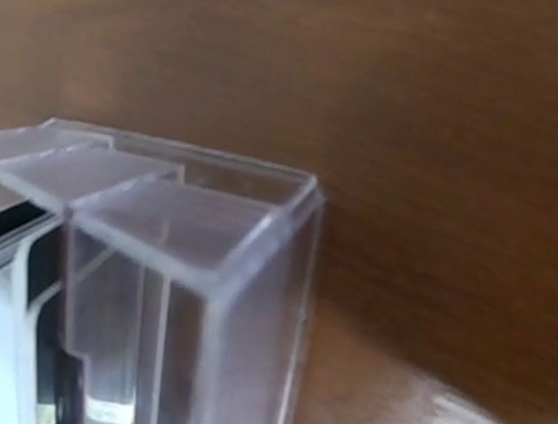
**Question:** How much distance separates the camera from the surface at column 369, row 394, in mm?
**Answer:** 119 millimetres

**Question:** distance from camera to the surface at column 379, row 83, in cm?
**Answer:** 11.1 centimetres

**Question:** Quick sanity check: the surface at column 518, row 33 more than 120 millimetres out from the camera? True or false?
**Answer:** false

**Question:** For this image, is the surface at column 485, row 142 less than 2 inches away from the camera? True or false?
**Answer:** false

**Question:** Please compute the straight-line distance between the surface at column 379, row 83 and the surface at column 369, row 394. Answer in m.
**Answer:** 0.064 metres

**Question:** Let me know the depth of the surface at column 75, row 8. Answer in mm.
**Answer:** 154 millimetres

